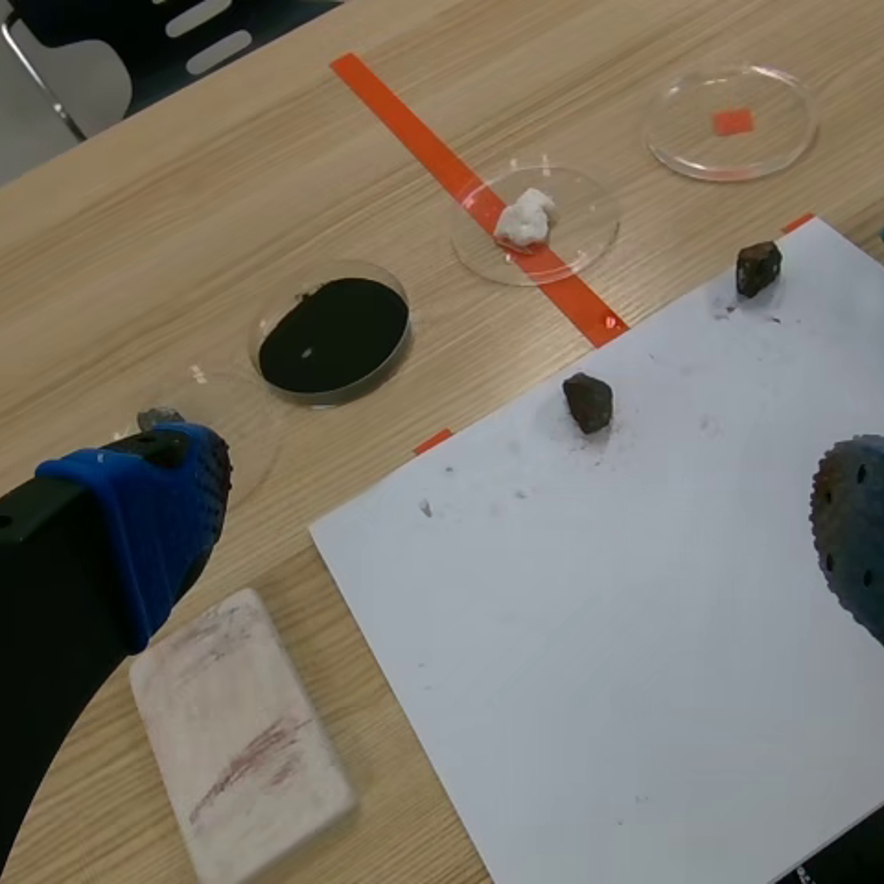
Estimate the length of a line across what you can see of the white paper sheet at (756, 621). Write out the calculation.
Physical span ≈ 21.2 cm
Edges: (591, 356), (872, 808)
Apparent span = sqrt((872 - 591)^2 + (808 - 356)^2) = 532 px
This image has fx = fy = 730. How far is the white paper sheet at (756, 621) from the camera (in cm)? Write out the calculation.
Distance = focal length * physical span / apparent span = 730 * 21.2 / 532 = 29.1 cm
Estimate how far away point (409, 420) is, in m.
0.35
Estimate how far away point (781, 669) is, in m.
0.27
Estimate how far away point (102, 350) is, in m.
0.42
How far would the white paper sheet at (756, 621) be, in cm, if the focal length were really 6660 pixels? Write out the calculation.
Distance = focal length * physical span / apparent span = 6660 * 21.2 / 532 = 265.4 cm
